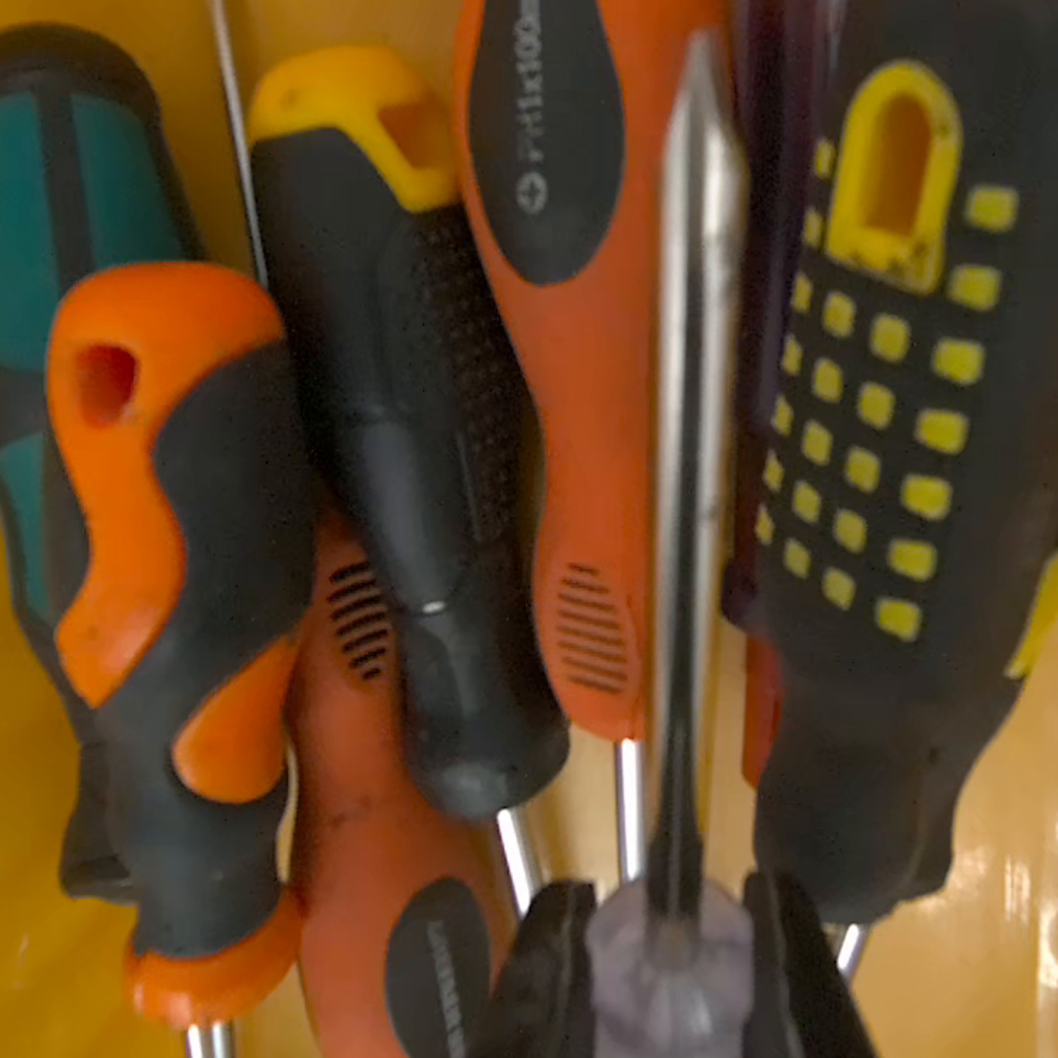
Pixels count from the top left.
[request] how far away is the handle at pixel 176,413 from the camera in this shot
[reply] 9.6 cm
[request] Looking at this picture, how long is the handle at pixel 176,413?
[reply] 8.5 cm
